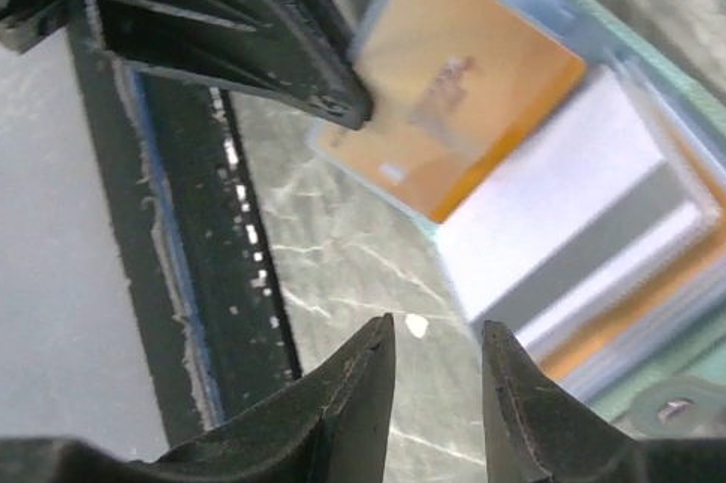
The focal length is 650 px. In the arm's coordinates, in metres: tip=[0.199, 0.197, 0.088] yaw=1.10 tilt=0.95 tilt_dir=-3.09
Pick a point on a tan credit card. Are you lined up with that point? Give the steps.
Tan credit card: pixel (467, 74)
Where the gripper would land, going straight down: (549, 302)
Gap right in the picture ≈ -0.020 m
Gap up in the picture ≈ 0.067 m
Picture right, in the arm's axes = (cos(yaw), sin(yaw)) = (cos(1.10), sin(1.10)) = (0.454, 0.891)
Picture up, in the arm's axes = (-sin(yaw), cos(yaw)) = (-0.891, 0.454)
Move = gap right × picture right + gap up × picture up = -0.020 × (0.454, 0.891) + 0.067 × (-0.891, 0.454) = (-0.069, 0.013) m
New position = tip + move = (0.199, 0.197) + (-0.069, 0.013) = (0.130, 0.210) m
Distance to move = √((-0.069)² + 0.013²) = 0.070 m
Lined up (within 0.02 m)? 0.070 ≥ 0.02, so no
